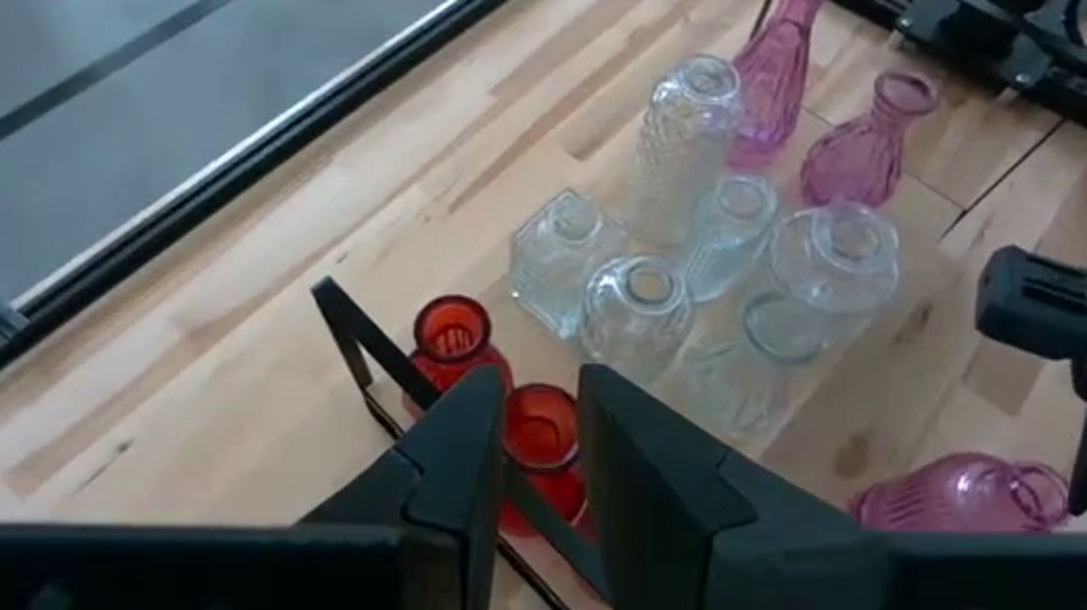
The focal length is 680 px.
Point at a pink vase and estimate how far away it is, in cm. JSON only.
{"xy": [851, 163], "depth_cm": 43.6}
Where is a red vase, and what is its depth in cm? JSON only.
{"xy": [452, 324], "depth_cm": 32.6}
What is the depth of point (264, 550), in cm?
3.4
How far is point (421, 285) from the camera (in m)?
0.511
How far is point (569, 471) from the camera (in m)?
0.304
